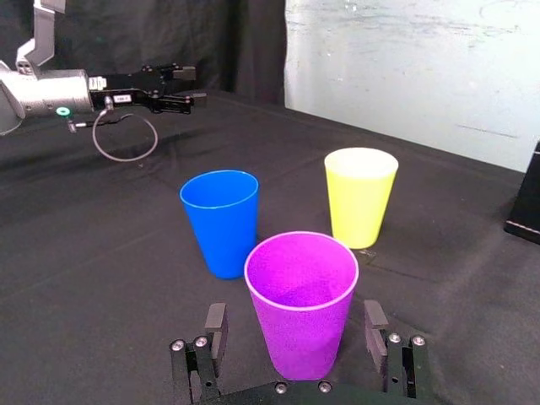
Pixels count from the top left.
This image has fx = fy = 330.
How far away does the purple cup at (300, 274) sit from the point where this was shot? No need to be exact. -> 22 cm
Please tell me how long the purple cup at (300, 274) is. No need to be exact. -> 9 cm
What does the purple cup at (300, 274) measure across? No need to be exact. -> 5 cm
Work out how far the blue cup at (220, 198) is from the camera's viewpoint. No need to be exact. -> 31 cm
